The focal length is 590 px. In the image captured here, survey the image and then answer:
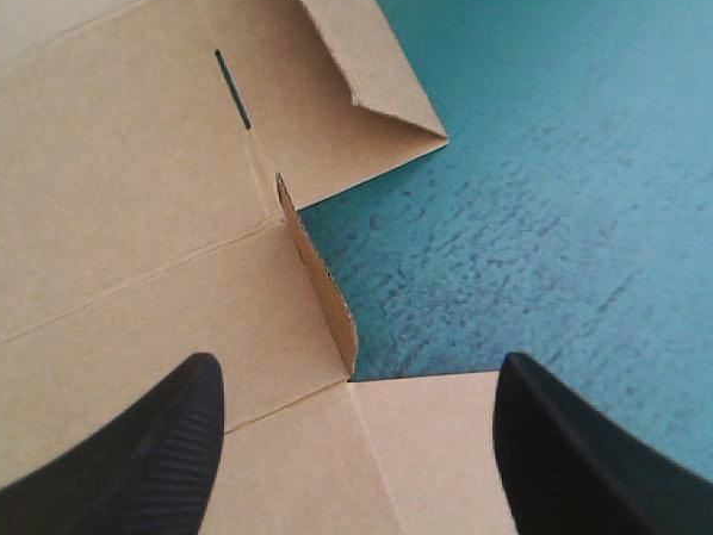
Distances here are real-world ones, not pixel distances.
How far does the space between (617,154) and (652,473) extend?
0.923 feet

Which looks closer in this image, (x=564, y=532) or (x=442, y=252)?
(x=564, y=532)

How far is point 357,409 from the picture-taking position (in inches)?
12.17

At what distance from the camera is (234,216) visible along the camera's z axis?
0.340 metres

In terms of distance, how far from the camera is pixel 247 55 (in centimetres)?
36.0

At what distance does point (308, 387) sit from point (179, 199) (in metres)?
0.134

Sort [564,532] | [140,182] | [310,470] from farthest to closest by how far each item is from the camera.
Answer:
[140,182] > [310,470] > [564,532]

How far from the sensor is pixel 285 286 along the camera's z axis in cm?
32.7

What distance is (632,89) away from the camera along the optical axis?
0.331m

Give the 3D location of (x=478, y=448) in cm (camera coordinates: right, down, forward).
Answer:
(6.1, 9.0, 30.0)

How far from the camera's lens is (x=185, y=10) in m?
0.370

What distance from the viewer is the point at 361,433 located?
1.005ft

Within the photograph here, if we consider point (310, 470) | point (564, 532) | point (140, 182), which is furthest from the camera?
point (140, 182)

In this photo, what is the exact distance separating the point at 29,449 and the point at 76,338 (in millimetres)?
62

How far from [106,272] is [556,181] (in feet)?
0.851

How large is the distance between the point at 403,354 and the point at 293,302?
0.217ft

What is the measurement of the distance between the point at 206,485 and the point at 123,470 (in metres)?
0.037

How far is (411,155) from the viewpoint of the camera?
337mm

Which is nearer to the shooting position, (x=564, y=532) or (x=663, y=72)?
(x=564, y=532)

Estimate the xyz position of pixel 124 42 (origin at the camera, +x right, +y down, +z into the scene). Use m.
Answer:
(-0.148, -0.144, 0.370)

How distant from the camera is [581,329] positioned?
1.009 feet

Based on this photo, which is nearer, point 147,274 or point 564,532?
point 564,532

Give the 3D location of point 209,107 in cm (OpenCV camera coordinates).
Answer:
(-9.0, -9.8, 35.6)
